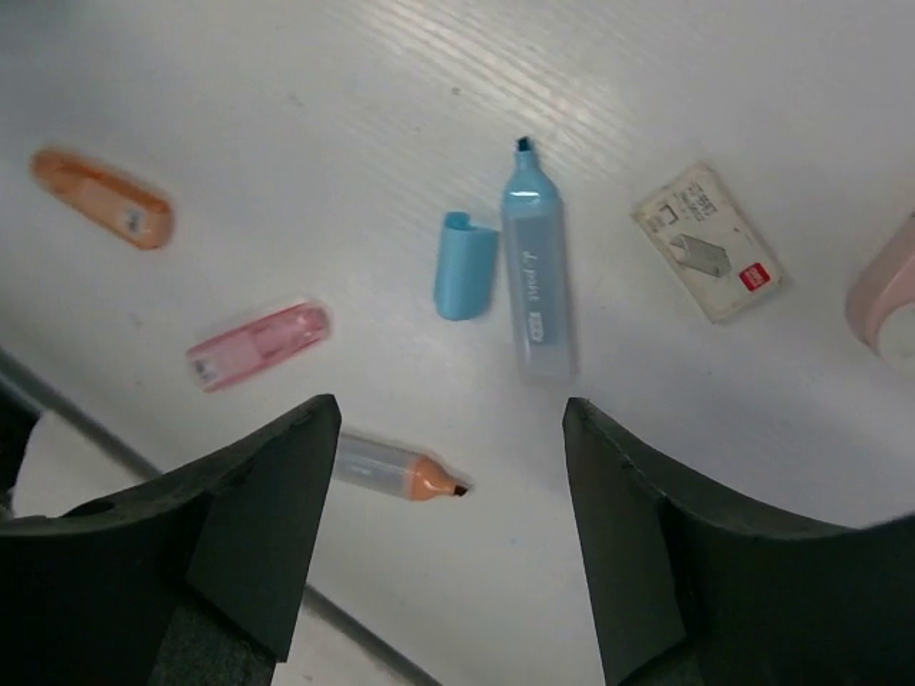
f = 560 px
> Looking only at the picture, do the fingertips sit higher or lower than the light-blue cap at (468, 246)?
lower
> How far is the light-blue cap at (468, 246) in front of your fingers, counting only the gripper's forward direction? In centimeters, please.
9.7 cm
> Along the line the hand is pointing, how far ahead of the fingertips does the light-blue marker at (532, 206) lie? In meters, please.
0.104 m
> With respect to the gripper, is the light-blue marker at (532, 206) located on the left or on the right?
right
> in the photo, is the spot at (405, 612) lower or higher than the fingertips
lower
